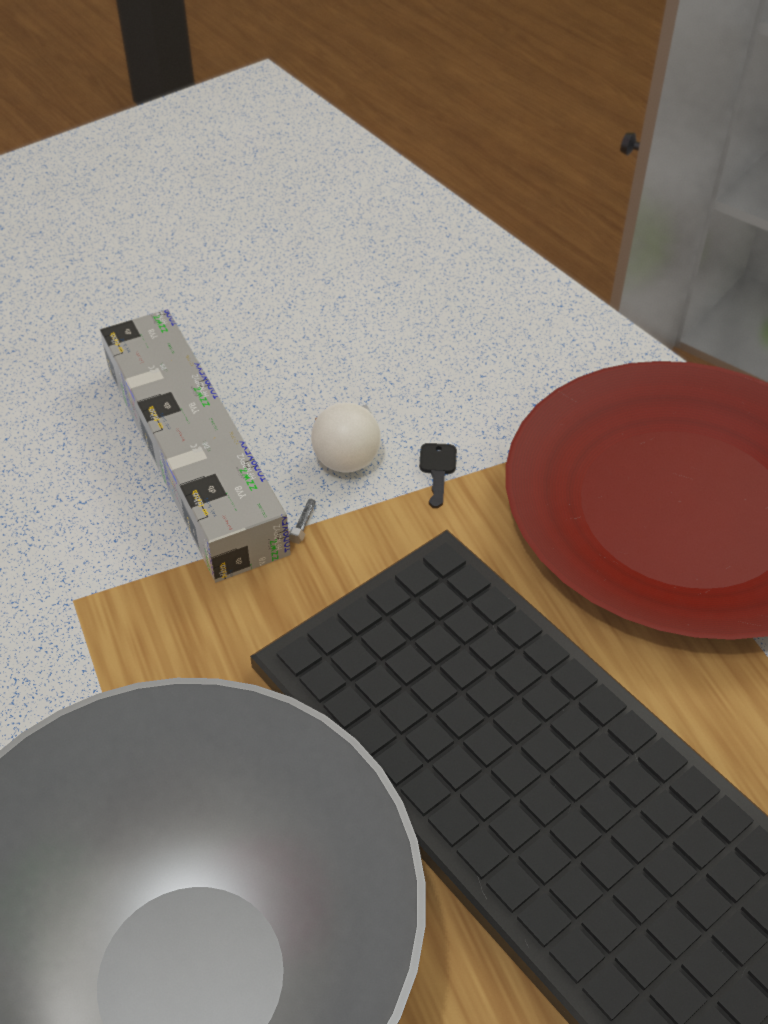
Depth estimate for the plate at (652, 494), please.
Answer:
66.8 cm.
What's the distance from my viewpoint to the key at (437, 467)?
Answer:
68.2 cm.
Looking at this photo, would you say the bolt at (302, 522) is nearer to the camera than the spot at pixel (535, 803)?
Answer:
No.
